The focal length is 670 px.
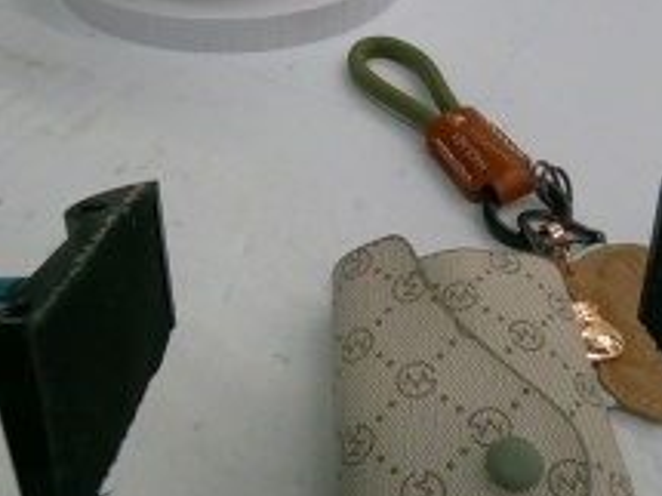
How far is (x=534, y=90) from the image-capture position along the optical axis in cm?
25.8

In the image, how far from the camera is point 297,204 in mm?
211

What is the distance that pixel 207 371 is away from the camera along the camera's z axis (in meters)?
0.169

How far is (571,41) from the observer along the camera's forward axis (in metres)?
0.286

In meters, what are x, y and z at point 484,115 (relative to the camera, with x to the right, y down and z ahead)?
(0.057, -0.049, 0.246)

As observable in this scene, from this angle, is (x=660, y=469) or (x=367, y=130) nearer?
(x=660, y=469)

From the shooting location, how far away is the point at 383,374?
140 millimetres

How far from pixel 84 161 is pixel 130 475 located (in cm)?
11.6

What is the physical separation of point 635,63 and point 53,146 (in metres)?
0.229

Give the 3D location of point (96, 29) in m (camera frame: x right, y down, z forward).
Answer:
(-0.098, -0.092, 0.286)

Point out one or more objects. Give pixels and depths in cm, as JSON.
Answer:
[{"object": "olive green loop strap", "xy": [401, 81], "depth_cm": 26.2}, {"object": "beige patterned key pouch", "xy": [488, 445], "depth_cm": 12.4}]

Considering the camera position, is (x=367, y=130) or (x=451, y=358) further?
(x=367, y=130)

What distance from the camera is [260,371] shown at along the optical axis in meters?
0.169

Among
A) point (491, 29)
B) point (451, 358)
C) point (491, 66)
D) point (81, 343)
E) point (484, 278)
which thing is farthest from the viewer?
point (491, 29)

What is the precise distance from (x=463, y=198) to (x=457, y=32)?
0.109m

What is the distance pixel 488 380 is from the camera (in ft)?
0.435

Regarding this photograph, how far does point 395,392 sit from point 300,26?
186mm

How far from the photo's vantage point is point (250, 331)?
0.581 feet
